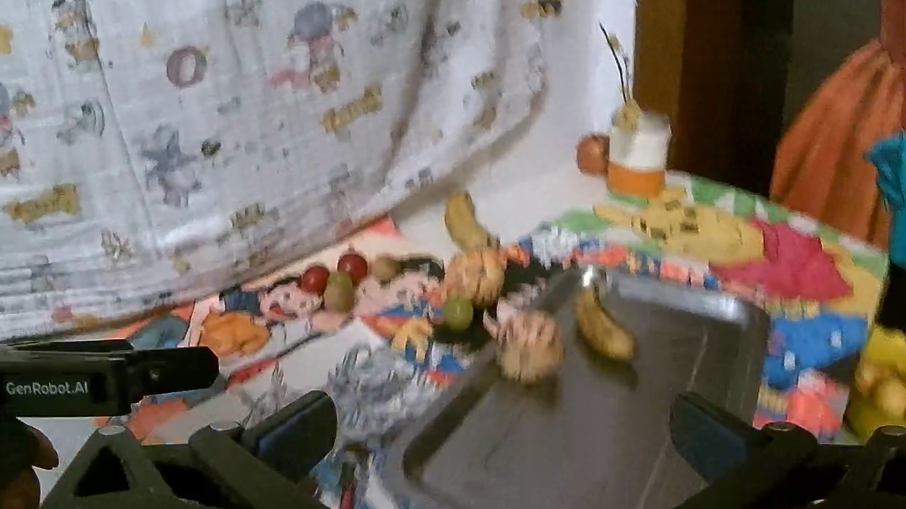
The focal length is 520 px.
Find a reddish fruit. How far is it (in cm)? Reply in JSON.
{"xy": [592, 155], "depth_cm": 72.4}
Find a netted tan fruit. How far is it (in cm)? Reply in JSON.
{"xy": [530, 344], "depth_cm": 35.4}
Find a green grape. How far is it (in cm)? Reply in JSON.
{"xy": [457, 314], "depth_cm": 42.9}
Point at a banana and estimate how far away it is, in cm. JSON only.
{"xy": [603, 324], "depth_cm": 39.6}
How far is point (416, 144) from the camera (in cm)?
55.5
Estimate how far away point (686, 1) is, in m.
0.610
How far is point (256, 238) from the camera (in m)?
0.446
